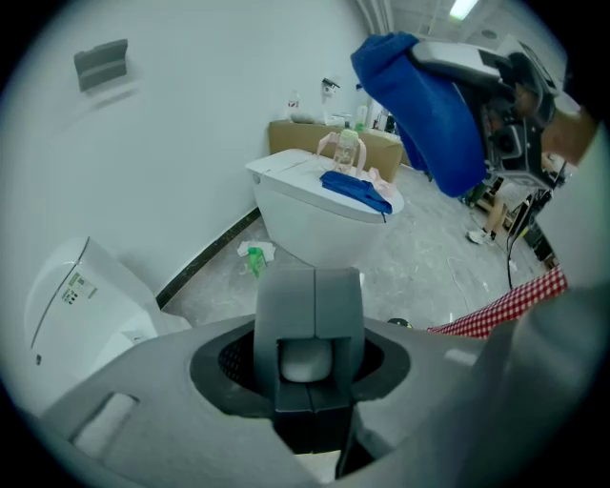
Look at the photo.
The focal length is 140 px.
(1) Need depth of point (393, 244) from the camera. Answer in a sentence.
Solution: Point (393, 244) appears at a camera distance of 37.8 inches.
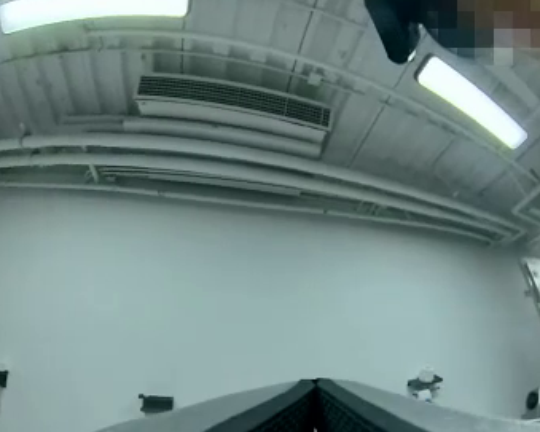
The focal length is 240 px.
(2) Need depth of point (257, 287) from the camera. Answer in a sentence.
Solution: Point (257, 287) appears at a camera distance of 63.4 inches.
